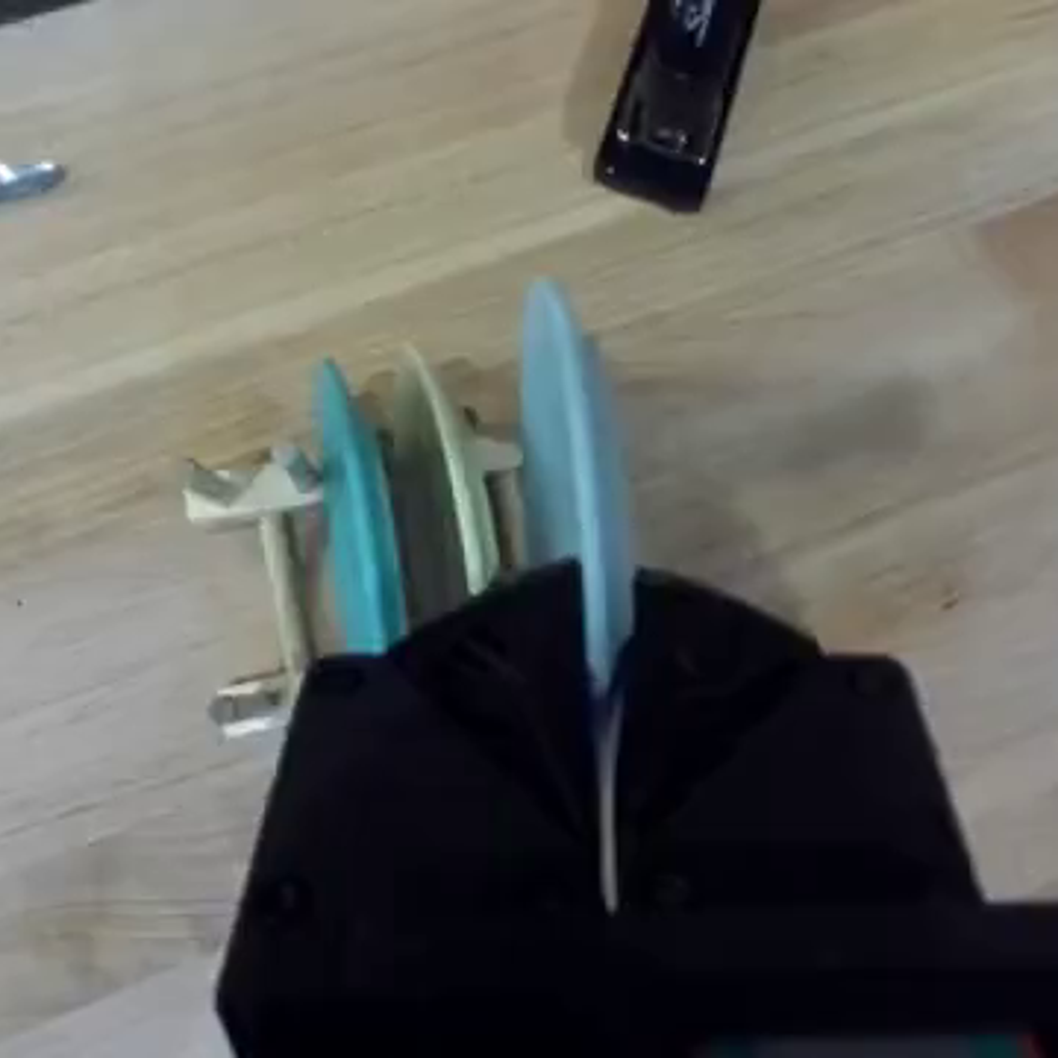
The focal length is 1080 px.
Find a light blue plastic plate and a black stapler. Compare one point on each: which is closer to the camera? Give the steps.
Light blue plastic plate: at (362, 539), depth ≈ 23.8 cm
Black stapler: at (656, 160), depth ≈ 37.4 cm
Depths: 23.8 < 37.4
Closer to the camera: light blue plastic plate
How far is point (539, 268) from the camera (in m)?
0.379
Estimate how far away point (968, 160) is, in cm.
40.6
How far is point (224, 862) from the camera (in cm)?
34.2
